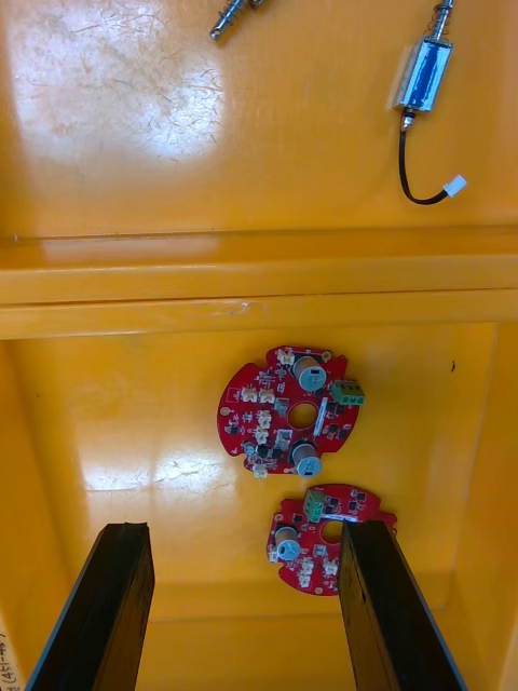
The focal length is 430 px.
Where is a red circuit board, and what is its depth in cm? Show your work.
Position in the image: (317, 565)
Opposite edges: (281, 579), (361, 489)
Apparent size = √((361 − 281)² + (579 − 489)²) = 120 px
Actual size ≈ 9.0 cm
Depth = focal length × actual size ÷ apparent size = 430 × 9.0 ÷ 120 = 32.2 cm
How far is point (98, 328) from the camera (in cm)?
18.9
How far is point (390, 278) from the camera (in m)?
0.182
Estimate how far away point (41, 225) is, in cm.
23.4
